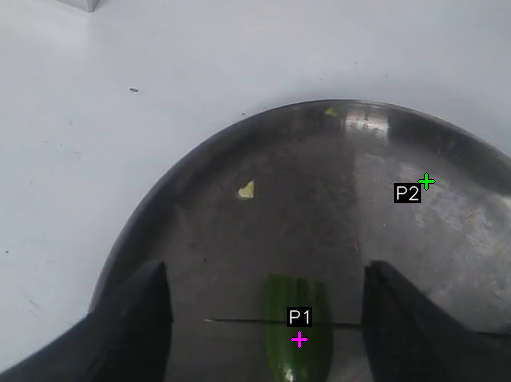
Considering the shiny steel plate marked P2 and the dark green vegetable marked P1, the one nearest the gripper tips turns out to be the dark green vegetable.
